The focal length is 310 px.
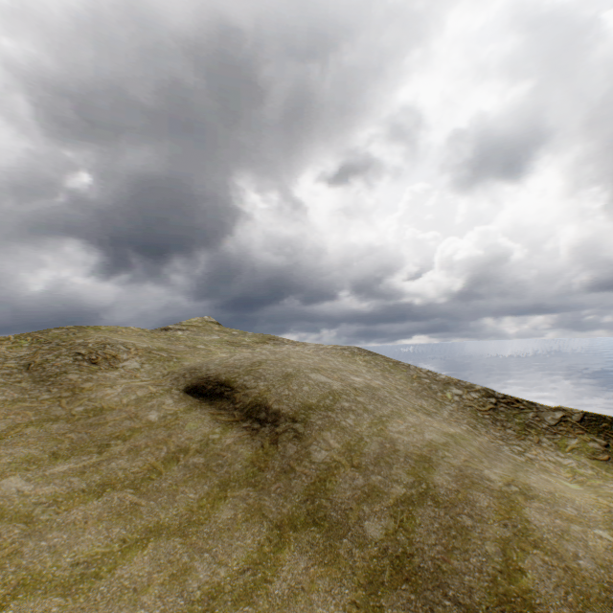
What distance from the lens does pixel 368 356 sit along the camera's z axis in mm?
37062

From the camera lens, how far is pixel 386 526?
10.2 m

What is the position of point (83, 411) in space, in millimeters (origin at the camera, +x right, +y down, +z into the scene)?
(-11704, 5512, 16109)

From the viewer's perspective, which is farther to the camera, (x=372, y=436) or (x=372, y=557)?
(x=372, y=436)

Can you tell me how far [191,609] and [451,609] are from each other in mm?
6610

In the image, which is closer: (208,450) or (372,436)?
(208,450)

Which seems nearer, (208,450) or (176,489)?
(176,489)

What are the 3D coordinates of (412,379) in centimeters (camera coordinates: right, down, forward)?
(1116, 772, 3231)

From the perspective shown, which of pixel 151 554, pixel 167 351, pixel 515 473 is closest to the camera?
pixel 151 554

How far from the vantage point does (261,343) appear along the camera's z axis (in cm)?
4375

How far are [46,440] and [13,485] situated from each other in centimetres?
334

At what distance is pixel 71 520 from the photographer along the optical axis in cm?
939

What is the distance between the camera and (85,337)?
1064 inches

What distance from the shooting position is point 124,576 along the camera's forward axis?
800 centimetres

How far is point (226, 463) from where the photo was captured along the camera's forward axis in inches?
520

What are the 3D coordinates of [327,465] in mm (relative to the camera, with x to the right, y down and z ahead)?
(868, 6683, 12922)

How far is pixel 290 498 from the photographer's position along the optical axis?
11344 millimetres

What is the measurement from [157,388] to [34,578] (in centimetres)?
1282

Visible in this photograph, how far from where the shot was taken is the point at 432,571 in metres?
8.83

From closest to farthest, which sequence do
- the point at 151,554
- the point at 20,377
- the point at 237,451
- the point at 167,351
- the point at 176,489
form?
the point at 151,554 → the point at 176,489 → the point at 237,451 → the point at 20,377 → the point at 167,351

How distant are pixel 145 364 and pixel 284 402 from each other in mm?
13662

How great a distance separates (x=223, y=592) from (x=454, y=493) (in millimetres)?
8463

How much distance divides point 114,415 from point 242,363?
837cm
